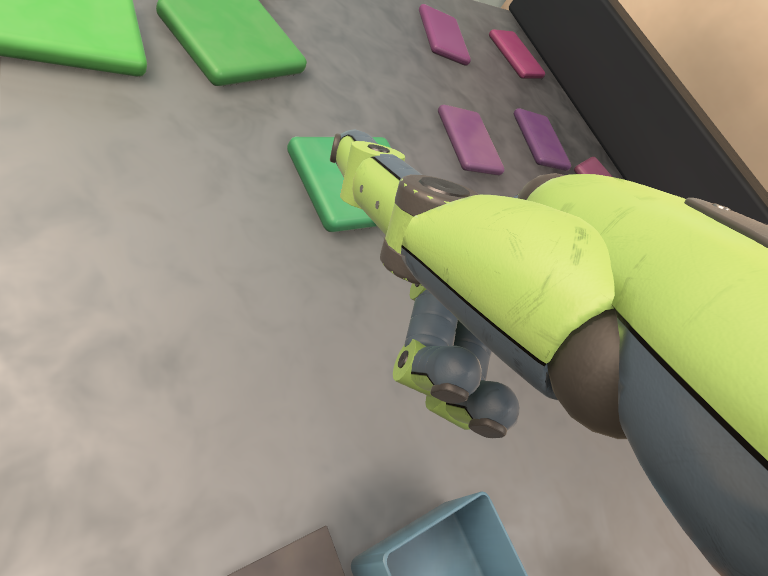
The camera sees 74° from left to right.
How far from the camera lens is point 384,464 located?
1.562 feet

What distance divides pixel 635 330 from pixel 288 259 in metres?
0.49

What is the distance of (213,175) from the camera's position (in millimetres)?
544

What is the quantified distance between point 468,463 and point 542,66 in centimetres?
95.3

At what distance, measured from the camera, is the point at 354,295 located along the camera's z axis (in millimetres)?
557

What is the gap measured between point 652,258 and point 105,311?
441mm

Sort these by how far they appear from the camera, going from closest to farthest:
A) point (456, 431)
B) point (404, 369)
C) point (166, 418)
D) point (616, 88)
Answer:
point (404, 369)
point (166, 418)
point (456, 431)
point (616, 88)

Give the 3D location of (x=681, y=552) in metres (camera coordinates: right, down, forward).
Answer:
(0.358, 0.318, 0.608)

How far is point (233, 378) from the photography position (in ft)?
1.46

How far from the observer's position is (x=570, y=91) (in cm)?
110.7

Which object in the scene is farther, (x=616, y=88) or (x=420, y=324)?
(x=616, y=88)

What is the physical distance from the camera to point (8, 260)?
404 millimetres

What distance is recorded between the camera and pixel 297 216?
57.3 centimetres

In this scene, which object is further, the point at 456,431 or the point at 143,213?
the point at 456,431

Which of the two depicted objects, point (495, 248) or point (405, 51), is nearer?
point (495, 248)

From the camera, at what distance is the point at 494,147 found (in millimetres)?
825

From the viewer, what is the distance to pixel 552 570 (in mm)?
509

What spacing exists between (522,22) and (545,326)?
129.1 centimetres

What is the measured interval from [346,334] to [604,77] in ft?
2.83

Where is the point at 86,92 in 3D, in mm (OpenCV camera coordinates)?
(-304, -200, 517)

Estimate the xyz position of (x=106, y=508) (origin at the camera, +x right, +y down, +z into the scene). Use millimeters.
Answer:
(-195, 155, 356)

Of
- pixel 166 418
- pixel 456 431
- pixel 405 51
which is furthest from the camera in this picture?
pixel 405 51
